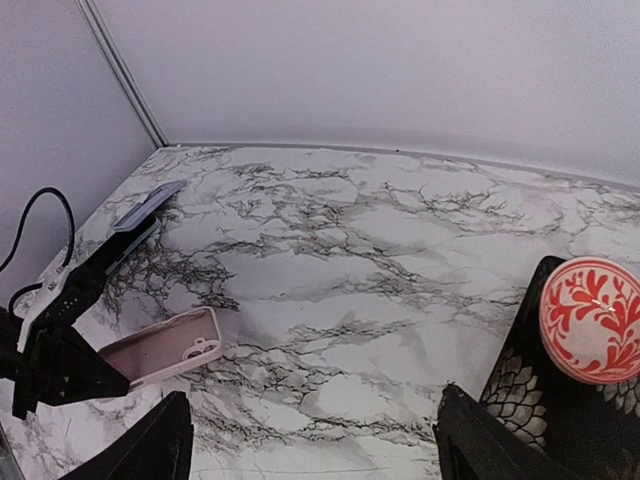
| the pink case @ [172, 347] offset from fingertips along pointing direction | 18.3 centimetres. |
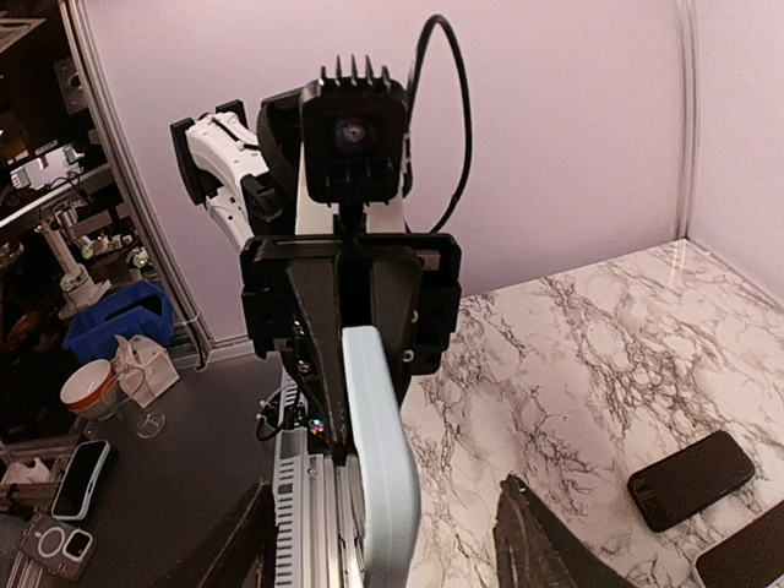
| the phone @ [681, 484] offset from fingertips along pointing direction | 14.7 centimetres. |
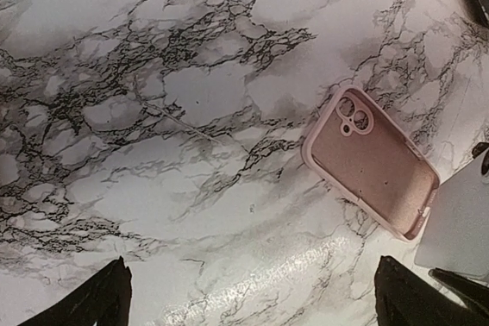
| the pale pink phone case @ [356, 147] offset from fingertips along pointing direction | 13.6 centimetres. |
